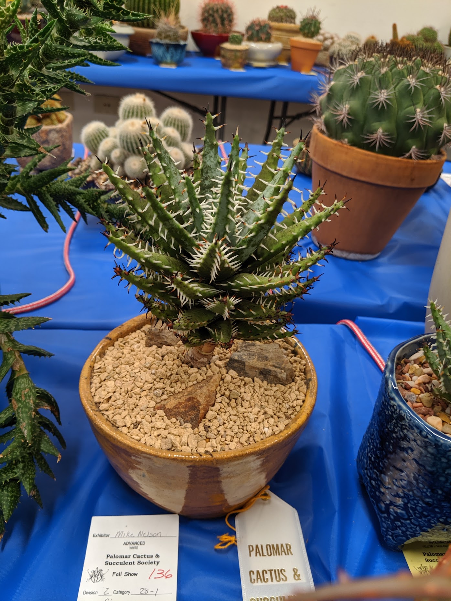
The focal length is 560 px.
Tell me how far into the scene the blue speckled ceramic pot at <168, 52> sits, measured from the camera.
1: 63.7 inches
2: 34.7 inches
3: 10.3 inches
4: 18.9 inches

1

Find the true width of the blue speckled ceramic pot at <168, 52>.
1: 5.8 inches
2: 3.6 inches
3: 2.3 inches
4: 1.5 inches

2

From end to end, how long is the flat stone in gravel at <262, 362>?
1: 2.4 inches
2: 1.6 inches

1

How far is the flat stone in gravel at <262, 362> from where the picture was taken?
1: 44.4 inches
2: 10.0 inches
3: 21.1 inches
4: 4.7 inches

3

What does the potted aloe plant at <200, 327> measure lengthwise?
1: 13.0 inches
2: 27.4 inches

1

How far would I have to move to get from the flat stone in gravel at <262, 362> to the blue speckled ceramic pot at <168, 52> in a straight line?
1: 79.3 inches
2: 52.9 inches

2

